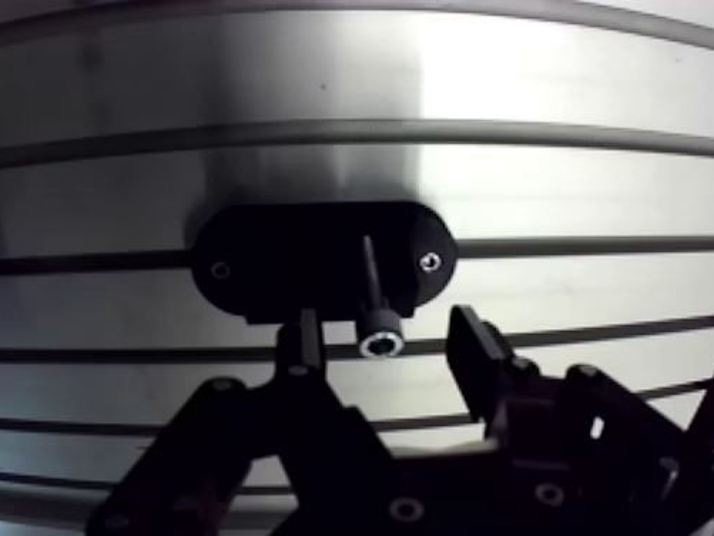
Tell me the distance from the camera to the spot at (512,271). 23.4cm
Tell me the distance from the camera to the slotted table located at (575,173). 21.4cm
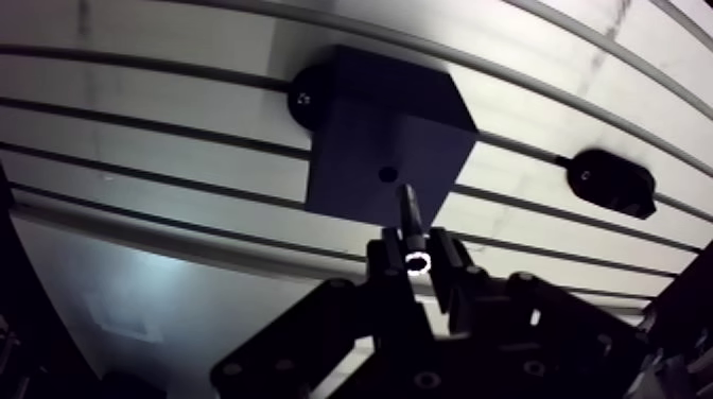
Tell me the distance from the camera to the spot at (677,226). 33.5cm
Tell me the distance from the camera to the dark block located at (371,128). 19.2cm
